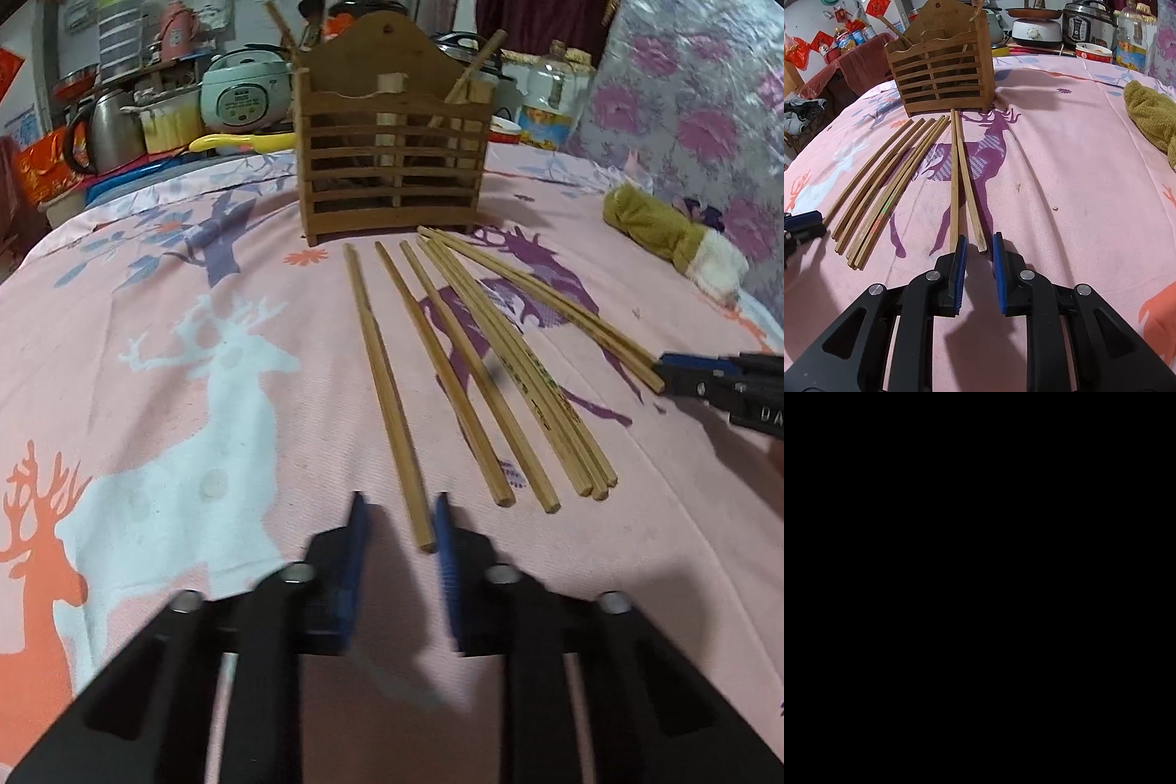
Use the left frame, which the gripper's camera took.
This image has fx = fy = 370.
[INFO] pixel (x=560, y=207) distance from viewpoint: 37 cm
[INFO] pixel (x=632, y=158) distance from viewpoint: 50 cm
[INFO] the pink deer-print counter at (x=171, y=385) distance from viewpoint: 16 cm
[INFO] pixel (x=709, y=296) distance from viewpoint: 29 cm
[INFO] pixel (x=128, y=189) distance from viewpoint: 47 cm
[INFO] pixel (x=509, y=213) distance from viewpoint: 33 cm
